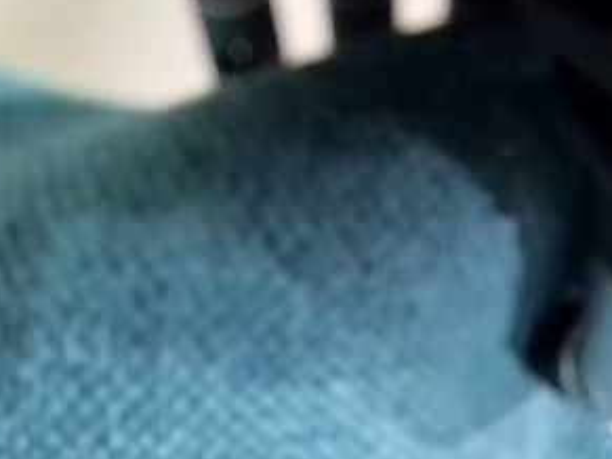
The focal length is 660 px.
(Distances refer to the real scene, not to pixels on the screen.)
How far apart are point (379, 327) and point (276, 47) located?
63 mm

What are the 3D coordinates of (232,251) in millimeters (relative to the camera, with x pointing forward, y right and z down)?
(88, -9, 3)

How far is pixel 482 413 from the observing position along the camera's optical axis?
0.090 m

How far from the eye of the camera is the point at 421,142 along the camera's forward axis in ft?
0.286

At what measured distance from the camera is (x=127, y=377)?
0.087 metres

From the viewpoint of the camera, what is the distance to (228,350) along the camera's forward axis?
0.088m

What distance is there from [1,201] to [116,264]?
0.057 ft

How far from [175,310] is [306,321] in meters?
0.016

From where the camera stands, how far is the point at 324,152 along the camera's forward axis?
88mm

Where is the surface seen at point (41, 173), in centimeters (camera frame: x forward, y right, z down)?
(9.5, -3.3, -0.7)

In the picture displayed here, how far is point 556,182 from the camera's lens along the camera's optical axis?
0.285ft

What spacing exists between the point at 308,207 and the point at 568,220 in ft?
0.119

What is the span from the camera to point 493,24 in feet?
0.311

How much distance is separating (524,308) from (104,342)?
0.178ft

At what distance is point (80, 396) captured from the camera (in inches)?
3.40

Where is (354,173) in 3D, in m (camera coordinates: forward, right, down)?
(0.087, 0.006, -0.007)

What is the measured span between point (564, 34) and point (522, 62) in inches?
1.12

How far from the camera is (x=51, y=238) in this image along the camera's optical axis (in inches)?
3.55
